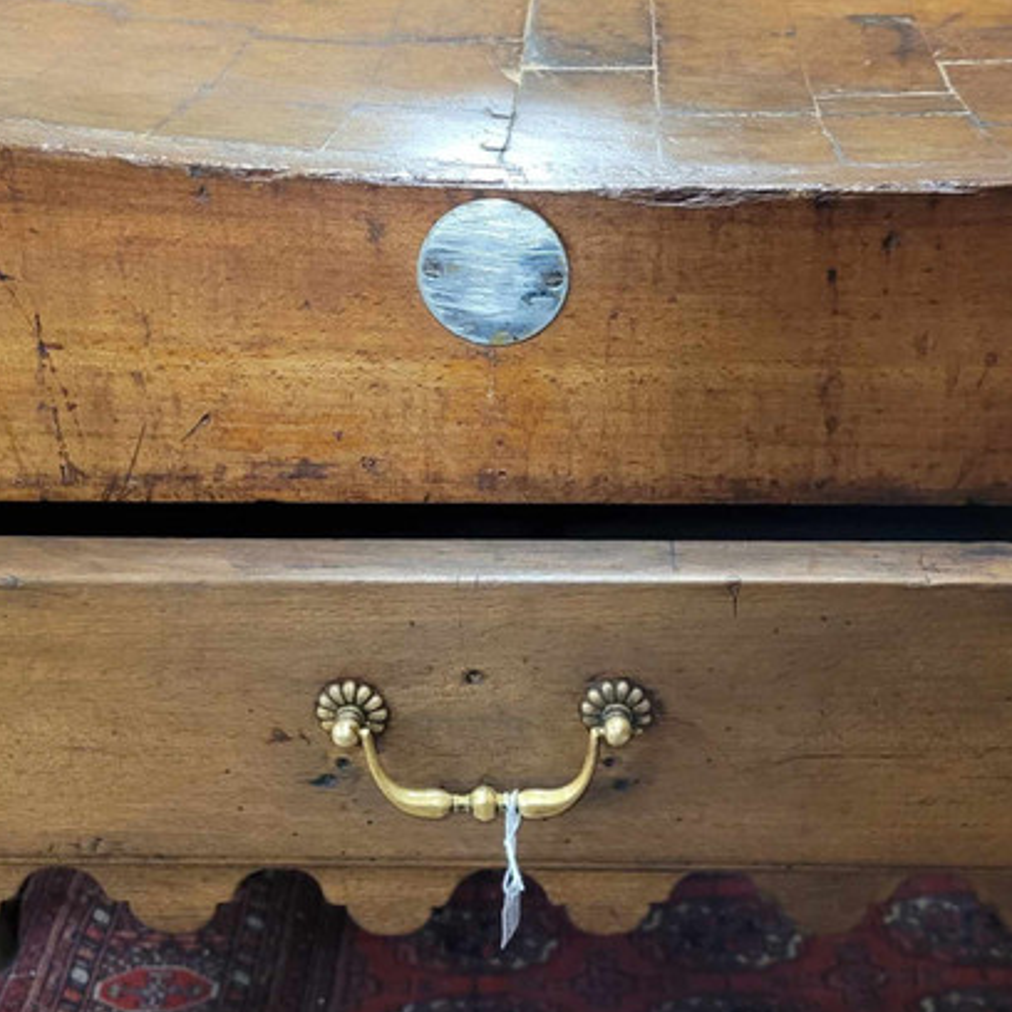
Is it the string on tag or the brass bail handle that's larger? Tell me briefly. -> The brass bail handle is bigger in reality.
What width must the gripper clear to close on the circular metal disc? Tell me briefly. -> 5.7 cm wide.
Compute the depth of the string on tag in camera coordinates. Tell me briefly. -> About 85.0 cm from the camera.
